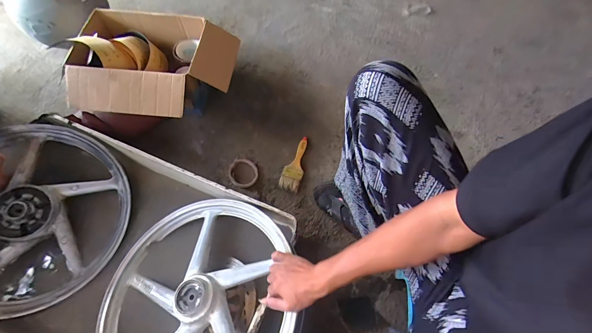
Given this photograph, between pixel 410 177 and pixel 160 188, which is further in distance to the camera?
pixel 160 188

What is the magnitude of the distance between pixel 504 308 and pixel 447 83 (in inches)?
37.52

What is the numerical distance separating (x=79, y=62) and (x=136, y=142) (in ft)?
0.844

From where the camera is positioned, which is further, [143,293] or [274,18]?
[274,18]

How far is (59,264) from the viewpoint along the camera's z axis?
711 mm

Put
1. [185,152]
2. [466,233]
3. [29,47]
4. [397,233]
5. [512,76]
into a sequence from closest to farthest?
[466,233] → [397,233] → [185,152] → [29,47] → [512,76]

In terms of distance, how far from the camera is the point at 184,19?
893 mm

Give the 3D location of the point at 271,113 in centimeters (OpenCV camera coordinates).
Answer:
(-7.8, -16.6, 92.9)

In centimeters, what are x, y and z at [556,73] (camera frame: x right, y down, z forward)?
(108.5, -38.7, 122.8)

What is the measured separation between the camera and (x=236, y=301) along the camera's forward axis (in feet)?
2.149

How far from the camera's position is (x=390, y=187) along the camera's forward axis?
1.572 feet

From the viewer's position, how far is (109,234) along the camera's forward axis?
0.732 m

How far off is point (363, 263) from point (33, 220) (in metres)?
0.739

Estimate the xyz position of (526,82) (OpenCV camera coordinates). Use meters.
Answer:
(0.935, -0.342, 1.194)

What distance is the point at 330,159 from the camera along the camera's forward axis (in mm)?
904

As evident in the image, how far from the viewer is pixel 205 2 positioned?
119.1 cm

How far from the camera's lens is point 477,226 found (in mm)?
354

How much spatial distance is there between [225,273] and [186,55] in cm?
69.0

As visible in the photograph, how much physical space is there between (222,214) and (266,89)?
1.445 ft

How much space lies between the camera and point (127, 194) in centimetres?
74.7

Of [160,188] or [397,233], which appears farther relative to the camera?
[160,188]

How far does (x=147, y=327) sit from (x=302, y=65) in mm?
903

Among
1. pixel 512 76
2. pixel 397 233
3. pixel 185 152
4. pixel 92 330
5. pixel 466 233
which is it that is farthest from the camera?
pixel 512 76
